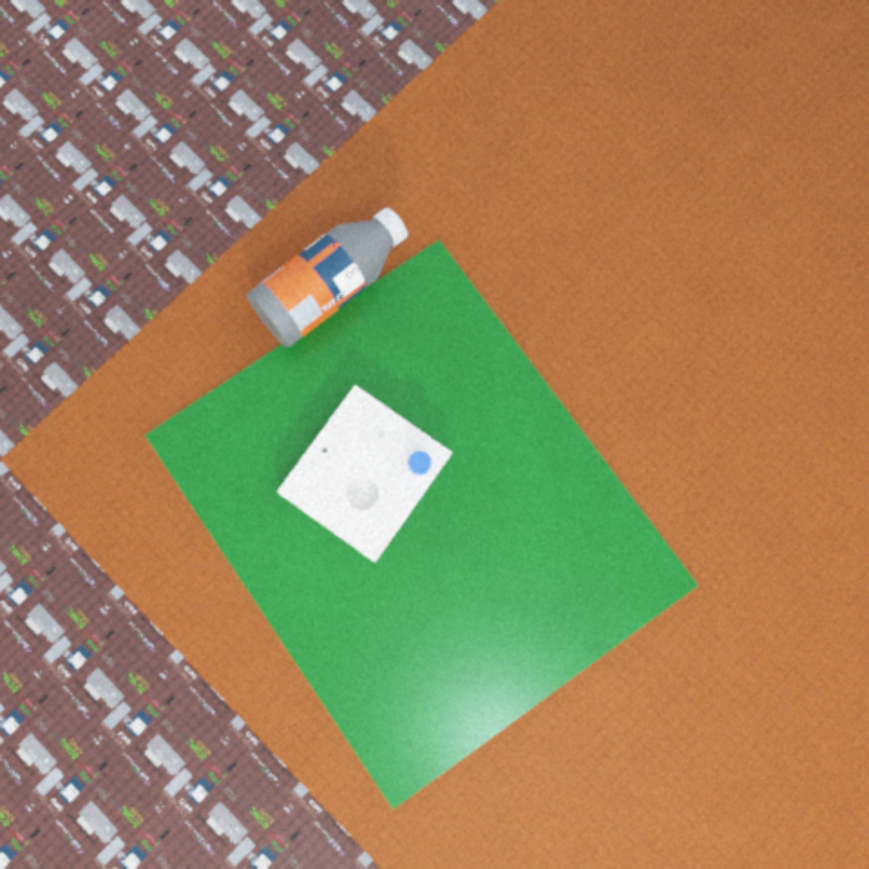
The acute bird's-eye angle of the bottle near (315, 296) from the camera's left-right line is 40 degrees.
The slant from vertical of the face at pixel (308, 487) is 90 degrees.
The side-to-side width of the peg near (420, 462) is 1.9cm.
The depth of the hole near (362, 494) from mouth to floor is 1.0cm.
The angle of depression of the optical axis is 78 degrees.
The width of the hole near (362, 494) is 2.6cm.
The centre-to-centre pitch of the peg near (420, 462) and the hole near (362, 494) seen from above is 5.2cm.
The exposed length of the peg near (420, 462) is 1.5cm.
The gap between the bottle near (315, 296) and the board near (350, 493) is 5.9cm.
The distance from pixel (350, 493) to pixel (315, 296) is 16.2cm.
